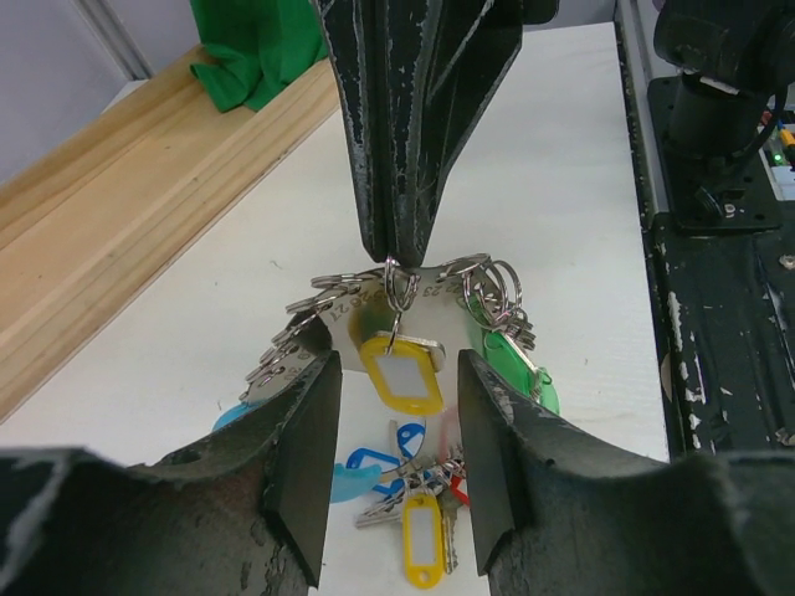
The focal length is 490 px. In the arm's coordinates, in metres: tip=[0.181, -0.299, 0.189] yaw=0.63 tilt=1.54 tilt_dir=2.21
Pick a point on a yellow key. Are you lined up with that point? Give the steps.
Yellow key: at (401, 375)
Going straight down, the gripper lands at: (397, 359)
Error right in the picture ≈ -0.001 m
Error up in the picture ≈ 0.001 m
Picture right, in the arm's axes = (cos(yaw), sin(yaw)) = (cos(0.63), sin(0.63)) = (0.808, 0.589)
Picture up, in the arm's axes = (-sin(yaw), cos(yaw)) = (-0.589, 0.808)
Move = error right × picture right + error up × picture up = -0.001 × (0.808, 0.589) + 0.001 × (-0.589, 0.808) = (-0.001, 0.000) m
New position = tip + move = (0.181, -0.299) + (-0.001, 0.000) = (0.180, -0.299) m
Length of the move = √((-0.001)² + 0.000²) = 0.001 m
Lined up (within 0.02 m)? 0.001 < 0.02, so yes
